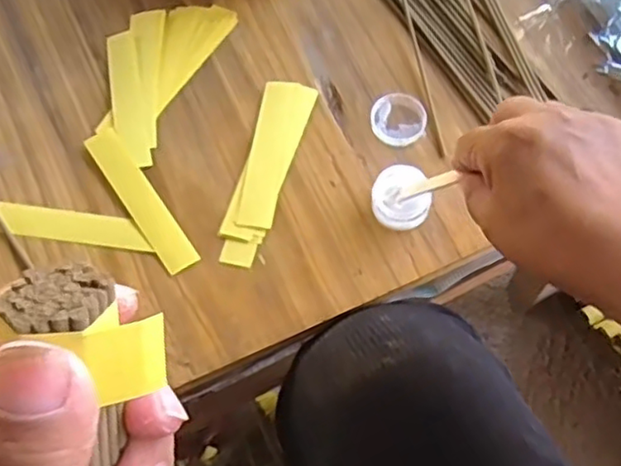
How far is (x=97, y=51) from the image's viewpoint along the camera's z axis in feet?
1.56

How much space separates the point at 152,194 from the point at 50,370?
1.000 feet

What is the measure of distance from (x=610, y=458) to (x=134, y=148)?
25.19 inches

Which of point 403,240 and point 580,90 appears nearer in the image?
point 403,240

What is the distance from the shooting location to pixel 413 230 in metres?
0.41

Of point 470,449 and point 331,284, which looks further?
point 331,284

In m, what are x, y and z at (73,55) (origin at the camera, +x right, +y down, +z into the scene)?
(-0.163, -0.123, 0.475)

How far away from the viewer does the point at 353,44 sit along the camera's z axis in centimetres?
47.1

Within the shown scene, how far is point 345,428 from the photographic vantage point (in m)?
0.34

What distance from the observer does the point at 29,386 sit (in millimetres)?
127

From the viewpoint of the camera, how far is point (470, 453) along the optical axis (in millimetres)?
324

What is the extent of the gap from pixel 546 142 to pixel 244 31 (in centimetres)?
28.5

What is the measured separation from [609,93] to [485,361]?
225mm

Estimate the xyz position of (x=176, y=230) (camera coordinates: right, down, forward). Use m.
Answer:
(-0.082, -0.001, 0.413)

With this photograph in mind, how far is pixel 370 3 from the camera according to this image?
48.3 centimetres

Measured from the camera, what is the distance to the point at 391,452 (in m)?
0.33

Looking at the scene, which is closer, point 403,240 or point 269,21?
point 403,240

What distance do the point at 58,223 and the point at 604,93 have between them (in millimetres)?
379

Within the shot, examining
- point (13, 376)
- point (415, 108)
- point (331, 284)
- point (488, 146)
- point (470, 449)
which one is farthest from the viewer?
point (415, 108)

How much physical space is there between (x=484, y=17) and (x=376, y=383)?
11.43 inches

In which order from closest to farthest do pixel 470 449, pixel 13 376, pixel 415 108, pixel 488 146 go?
1. pixel 13 376
2. pixel 488 146
3. pixel 470 449
4. pixel 415 108

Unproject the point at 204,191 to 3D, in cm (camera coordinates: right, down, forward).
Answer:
(-6.7, -2.6, 42.6)

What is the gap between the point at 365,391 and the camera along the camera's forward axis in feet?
1.10
